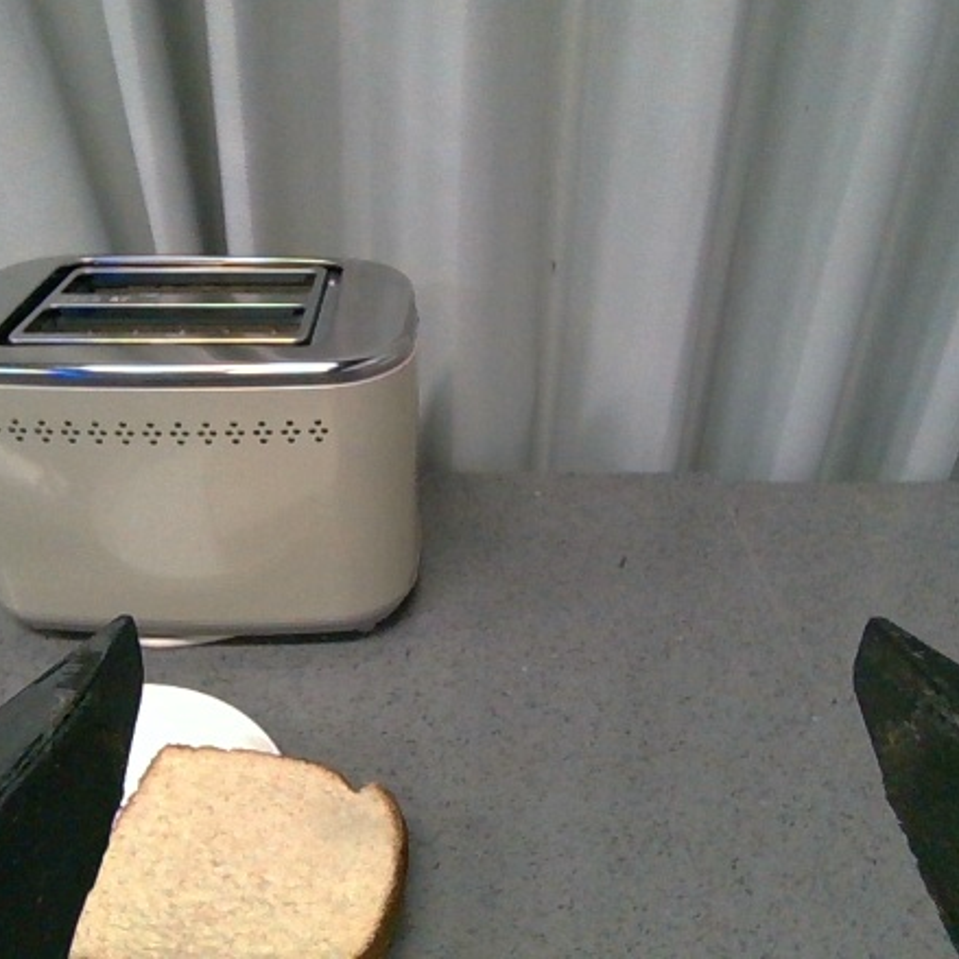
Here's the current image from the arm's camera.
Were the toaster exchanged with an item placed at the very middle of the picture, in which direction, left or right, would the item be carried?
=> Left.
I want to add a text label beside the toaster on its side facing the gripper. Should it go to the right or left of the toaster?
=> Right.
